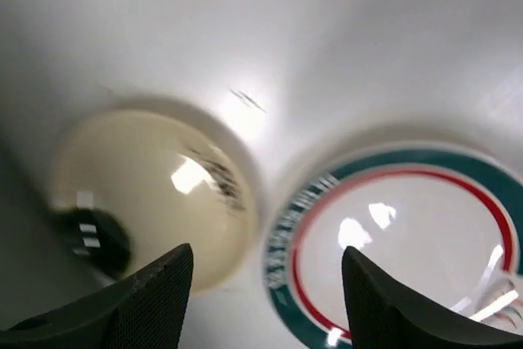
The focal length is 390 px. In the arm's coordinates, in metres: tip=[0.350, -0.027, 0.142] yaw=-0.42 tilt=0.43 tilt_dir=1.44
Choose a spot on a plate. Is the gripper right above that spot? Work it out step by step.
Plate: pixel (438, 214)
Going straight down, the gripper lands at: (299, 147)
Error right in the picture ≈ 0.097 m
Error up in the picture ≈ -0.043 m
Picture right, in the arm's axes = (cos(yaw), sin(yaw)) = (cos(-0.42), sin(-0.42)) = (0.913, -0.408)
Picture up, in the arm's axes = (-sin(yaw), cos(yaw)) = (0.408, 0.913)
Move = error right × picture right + error up × picture up = 0.097 × (0.913, -0.408) + (-0.043) × (0.408, 0.913) = (0.071, -0.079) m
New position = tip + move = (0.350, -0.027) + (0.071, -0.079) = (0.421, -0.106) m
Distance to move = √(0.071² + (-0.079)²) = 0.106 m
Lined up (within 0.02 m)? 0.106 ≥ 0.02, so no
